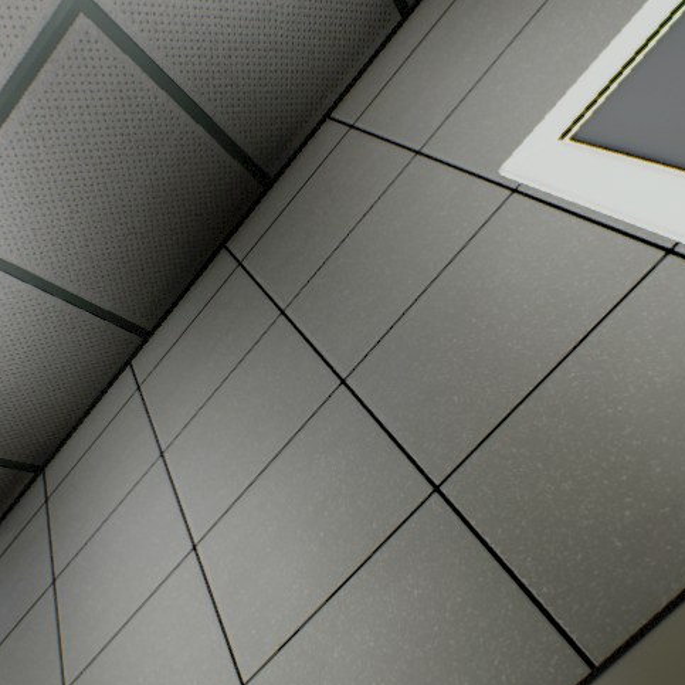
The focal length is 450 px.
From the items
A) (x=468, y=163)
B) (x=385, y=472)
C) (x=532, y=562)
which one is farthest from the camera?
(x=468, y=163)

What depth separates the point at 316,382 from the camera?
1597 mm

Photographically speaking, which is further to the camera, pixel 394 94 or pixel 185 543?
pixel 394 94

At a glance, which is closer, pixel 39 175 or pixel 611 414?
pixel 611 414

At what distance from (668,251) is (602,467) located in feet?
1.81

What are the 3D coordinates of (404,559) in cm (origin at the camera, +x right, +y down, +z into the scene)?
(16, 57, 117)

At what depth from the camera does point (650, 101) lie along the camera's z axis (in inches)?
51.7

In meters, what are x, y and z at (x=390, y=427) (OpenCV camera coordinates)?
(0.14, 0.26, 1.36)

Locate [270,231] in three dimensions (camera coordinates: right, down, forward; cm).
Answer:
(-35, -52, 216)

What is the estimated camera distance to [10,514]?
250 centimetres

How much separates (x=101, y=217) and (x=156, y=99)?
1.77ft

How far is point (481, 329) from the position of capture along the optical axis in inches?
52.1

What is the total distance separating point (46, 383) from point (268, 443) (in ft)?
4.50

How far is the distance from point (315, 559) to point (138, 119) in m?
1.80

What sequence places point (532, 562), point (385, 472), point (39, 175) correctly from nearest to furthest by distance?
point (532, 562)
point (385, 472)
point (39, 175)

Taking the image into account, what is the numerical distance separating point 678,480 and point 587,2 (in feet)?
5.25

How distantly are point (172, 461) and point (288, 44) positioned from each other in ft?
6.08

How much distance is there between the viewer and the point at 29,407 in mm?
2235

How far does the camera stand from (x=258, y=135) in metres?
2.13

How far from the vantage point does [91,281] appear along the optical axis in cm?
208

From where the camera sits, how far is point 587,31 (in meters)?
1.57

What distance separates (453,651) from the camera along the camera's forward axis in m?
1.02

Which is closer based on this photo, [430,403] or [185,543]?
[430,403]
